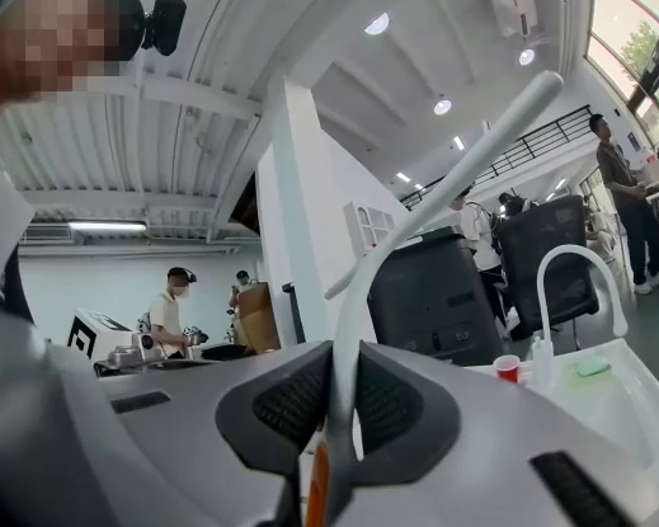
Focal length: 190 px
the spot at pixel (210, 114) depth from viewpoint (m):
1.38
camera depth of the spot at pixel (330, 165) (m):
1.01
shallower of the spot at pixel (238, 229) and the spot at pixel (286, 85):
spot at pixel (286, 85)
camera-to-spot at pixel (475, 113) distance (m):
3.80
